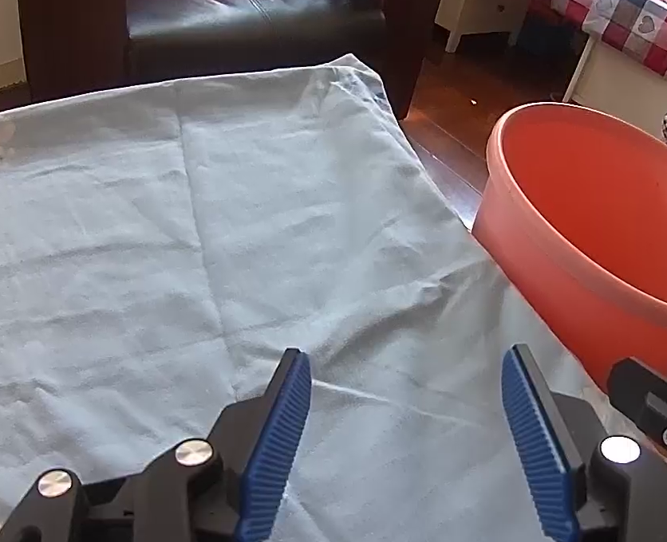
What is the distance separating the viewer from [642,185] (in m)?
0.365

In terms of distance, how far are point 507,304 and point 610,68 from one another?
143.5 cm

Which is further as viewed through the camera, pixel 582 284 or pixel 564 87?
pixel 564 87

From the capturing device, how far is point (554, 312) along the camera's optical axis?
0.840 feet

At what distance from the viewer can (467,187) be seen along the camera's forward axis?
1151 millimetres

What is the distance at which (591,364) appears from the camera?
0.861 ft

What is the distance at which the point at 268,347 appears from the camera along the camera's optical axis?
224mm

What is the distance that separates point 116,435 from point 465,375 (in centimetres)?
15.9

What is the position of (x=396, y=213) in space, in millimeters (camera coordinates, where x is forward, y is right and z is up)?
(284, 37, 34)

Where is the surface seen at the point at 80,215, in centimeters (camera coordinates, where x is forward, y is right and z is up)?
(26.2, -15.0, 2.9)

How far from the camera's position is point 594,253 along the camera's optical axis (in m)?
0.411

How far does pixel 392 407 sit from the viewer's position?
208 mm

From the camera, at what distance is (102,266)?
0.242 metres

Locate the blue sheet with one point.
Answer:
(92, 268)

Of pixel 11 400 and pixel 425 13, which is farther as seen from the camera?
pixel 425 13

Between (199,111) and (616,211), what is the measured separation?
1.179 ft

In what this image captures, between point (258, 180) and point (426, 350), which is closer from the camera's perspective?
point (426, 350)
